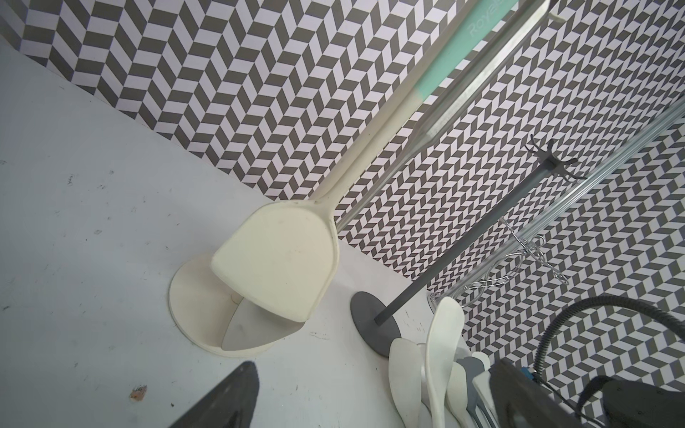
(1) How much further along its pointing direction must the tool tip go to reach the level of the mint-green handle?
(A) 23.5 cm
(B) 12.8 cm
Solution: B
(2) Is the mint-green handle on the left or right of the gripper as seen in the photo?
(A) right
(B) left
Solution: A
